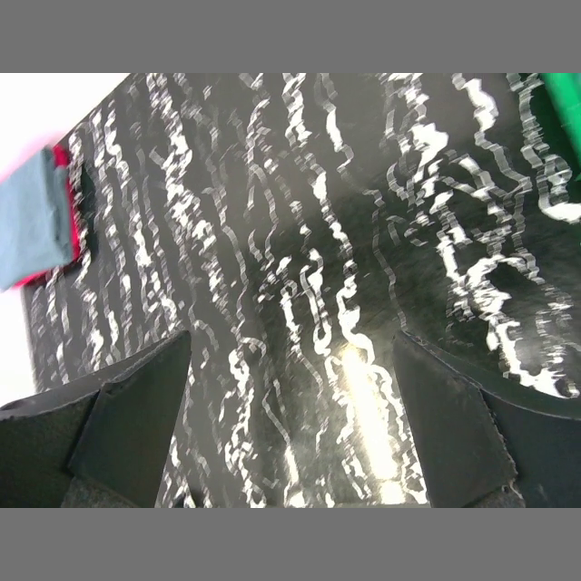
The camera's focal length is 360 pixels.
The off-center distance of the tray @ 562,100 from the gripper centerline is 9 inches to the right.
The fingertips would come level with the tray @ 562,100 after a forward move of 9 inches.
